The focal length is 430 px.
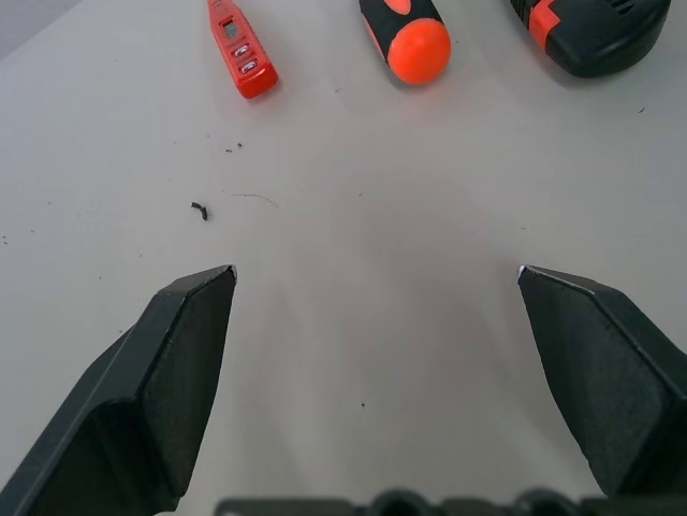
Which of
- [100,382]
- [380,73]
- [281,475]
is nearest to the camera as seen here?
[100,382]

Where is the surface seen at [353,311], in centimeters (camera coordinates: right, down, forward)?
(0.4, 1.5, 12.7)

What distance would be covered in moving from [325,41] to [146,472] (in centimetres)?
18.2

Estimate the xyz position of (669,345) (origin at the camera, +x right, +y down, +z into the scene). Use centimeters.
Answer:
(5.0, 1.3, 6.4)

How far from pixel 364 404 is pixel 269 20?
188 millimetres

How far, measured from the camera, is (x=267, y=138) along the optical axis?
17.4 cm

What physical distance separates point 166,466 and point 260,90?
0.517 feet

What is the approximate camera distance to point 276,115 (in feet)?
0.586

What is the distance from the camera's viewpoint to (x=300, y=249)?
0.469ft

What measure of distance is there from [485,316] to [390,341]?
0.027m

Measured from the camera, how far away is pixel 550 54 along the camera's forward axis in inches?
5.42

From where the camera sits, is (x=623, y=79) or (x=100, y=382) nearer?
(x=100, y=382)

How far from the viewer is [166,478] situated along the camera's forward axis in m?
0.065

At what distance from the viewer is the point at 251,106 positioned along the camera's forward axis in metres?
0.186

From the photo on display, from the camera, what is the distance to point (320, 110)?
172 mm

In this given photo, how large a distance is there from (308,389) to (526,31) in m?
0.147

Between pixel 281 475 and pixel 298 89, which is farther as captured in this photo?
pixel 298 89

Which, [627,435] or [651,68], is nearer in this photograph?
[627,435]

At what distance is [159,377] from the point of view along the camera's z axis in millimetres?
62

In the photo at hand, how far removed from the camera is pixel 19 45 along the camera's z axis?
296mm

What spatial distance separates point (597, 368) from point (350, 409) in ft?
0.208

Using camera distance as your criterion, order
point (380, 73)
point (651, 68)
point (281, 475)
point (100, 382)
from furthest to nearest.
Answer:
point (380, 73), point (651, 68), point (281, 475), point (100, 382)

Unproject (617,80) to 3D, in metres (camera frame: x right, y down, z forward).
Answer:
(0.090, -0.059, 0.136)
